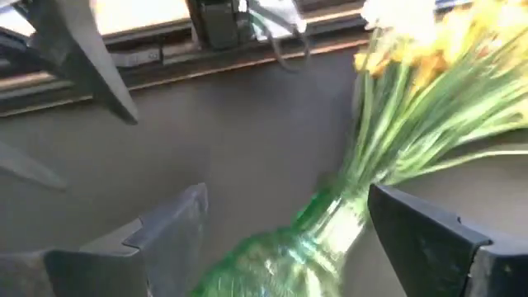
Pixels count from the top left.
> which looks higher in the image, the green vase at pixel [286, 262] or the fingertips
the fingertips
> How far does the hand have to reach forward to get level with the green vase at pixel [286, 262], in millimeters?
12
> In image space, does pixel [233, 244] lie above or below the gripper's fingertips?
below
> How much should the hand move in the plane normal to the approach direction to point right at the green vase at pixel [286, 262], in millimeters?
left 2 and down 48
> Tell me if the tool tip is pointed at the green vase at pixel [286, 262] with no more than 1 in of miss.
no
